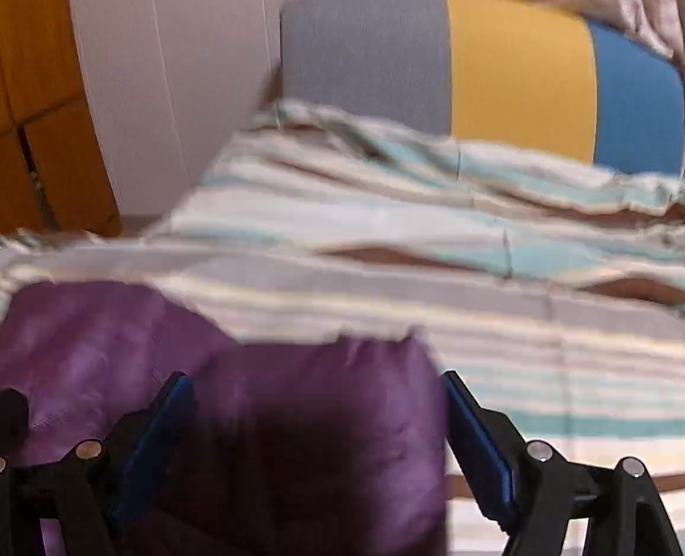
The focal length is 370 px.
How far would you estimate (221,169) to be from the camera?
0.508 metres

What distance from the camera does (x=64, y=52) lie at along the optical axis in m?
0.837

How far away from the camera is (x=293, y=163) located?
53.8 cm

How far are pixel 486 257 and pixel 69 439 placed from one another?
0.373 meters

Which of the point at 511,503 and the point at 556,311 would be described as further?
the point at 556,311

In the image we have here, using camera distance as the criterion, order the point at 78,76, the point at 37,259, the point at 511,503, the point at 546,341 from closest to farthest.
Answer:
1. the point at 511,503
2. the point at 546,341
3. the point at 37,259
4. the point at 78,76

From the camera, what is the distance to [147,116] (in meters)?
1.075

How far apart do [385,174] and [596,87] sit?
54.1 cm

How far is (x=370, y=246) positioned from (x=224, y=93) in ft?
3.024

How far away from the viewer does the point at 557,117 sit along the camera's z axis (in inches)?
23.85

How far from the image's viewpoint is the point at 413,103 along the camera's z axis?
0.649m

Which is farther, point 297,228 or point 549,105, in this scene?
point 549,105

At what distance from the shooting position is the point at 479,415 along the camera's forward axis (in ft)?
0.298

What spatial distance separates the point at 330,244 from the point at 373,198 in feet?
0.486

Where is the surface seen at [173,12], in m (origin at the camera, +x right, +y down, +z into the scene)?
(-0.506, -0.840, 0.829)

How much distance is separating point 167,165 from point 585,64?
1.330m

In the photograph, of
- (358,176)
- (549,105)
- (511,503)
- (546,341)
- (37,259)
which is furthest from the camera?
(549,105)

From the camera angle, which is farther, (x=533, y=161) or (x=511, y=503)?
(x=533, y=161)

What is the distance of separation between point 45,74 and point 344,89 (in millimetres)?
1071

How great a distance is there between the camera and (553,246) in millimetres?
369

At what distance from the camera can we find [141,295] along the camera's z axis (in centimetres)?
22.7

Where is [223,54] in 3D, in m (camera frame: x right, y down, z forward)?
(-0.348, -0.684, 0.916)

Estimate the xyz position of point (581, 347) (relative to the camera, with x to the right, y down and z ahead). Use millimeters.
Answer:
(184, 52, 232)
